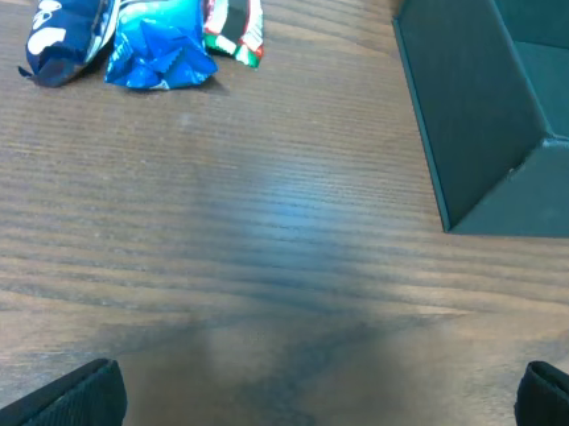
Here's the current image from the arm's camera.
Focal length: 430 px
**how far is the blue pack seen at (74, 17) away from the gripper tips
Tell me briefly.**
About 0.213m.

